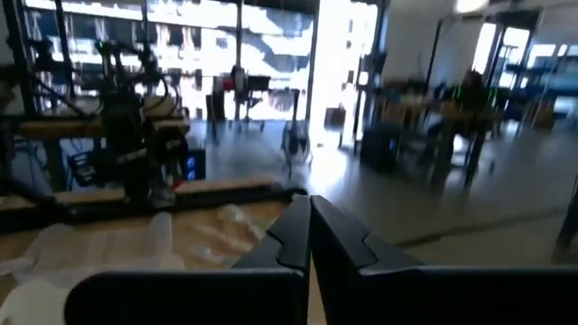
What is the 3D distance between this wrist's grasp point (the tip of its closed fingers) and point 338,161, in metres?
4.011

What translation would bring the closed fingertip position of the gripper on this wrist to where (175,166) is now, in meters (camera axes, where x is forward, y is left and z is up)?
(0.460, 0.226, 0.007)

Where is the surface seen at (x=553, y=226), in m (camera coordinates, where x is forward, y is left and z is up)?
(2.556, -2.330, -0.574)

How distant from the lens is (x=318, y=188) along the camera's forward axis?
311.1 centimetres

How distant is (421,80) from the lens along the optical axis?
4.274 m

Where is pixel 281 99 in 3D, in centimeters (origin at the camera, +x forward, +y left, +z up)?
(469.1, 9.2, 96.6)

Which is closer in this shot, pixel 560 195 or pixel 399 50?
pixel 560 195

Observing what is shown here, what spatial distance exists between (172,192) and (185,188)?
7.6 cm

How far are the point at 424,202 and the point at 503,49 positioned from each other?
8.926ft

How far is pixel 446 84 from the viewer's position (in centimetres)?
403.2

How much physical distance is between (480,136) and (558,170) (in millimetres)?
1492

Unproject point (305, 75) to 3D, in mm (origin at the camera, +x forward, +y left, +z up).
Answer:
(4672, -294, 1350)

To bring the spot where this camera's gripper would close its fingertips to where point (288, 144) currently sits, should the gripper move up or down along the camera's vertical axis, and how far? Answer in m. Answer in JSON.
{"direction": "up", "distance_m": 0.219}

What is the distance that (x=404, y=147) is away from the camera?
3765 mm

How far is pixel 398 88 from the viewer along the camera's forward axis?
13.531 ft

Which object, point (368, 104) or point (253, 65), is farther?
point (253, 65)

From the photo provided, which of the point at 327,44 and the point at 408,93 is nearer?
the point at 408,93

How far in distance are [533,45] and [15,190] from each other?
5353 millimetres

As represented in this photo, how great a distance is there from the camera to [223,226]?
26.56 inches

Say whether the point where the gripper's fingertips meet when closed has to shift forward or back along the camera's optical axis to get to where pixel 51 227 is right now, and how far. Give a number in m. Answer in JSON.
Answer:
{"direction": "forward", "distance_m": 0.379}

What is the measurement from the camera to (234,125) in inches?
181.41

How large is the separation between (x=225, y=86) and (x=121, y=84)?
404.7 cm

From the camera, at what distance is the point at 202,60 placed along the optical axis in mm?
4330

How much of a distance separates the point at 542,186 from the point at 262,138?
3591mm

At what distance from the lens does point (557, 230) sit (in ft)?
8.172
